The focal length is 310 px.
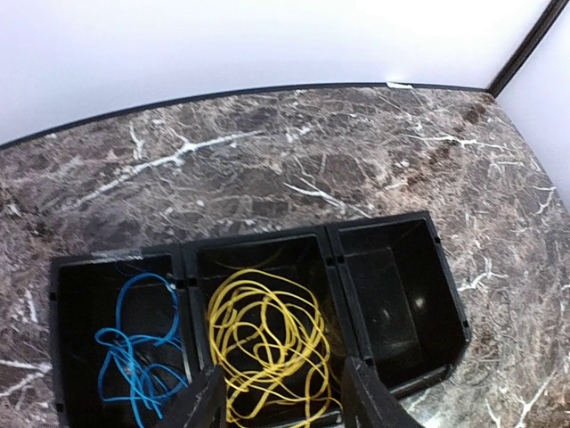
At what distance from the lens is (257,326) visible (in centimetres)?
28.2

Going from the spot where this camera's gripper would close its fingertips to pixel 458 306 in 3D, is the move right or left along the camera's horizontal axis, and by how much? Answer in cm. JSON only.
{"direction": "right", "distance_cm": 17.0}

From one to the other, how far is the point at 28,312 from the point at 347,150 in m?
0.456

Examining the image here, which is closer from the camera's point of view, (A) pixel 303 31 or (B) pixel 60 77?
(B) pixel 60 77

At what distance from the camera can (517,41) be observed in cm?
50.6

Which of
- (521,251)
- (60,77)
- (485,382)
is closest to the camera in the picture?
(485,382)

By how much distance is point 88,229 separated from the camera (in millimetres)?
304

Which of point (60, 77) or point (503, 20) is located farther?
point (503, 20)

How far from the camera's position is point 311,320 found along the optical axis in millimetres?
286

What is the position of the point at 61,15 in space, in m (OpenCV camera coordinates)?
(-0.257, -0.237, 0.245)

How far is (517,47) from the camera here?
20.79 inches

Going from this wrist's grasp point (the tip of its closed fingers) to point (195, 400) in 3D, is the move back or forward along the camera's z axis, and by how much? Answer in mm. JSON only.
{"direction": "back", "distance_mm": 24}

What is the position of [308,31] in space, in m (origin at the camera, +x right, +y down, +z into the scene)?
(0.046, -0.275, 0.401)

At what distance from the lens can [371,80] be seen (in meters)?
0.536

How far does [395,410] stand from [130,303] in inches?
10.91

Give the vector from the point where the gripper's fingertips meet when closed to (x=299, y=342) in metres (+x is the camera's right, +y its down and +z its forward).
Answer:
(0.018, 0.067, 0.181)

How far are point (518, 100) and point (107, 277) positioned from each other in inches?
37.37

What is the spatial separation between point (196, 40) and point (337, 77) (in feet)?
0.852

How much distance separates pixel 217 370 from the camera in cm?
8.5

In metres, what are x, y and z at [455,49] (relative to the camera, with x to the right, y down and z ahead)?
(0.376, -0.350, 0.505)

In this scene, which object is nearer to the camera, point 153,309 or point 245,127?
point 153,309

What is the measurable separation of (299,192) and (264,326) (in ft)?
0.552

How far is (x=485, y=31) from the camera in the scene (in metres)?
0.467

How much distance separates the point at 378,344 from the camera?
29.7 cm

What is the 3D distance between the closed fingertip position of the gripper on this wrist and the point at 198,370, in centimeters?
13.2

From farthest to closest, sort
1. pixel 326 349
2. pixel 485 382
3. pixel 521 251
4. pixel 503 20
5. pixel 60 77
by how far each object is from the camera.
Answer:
pixel 503 20 > pixel 521 251 > pixel 60 77 > pixel 485 382 > pixel 326 349

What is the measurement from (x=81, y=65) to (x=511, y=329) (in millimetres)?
700
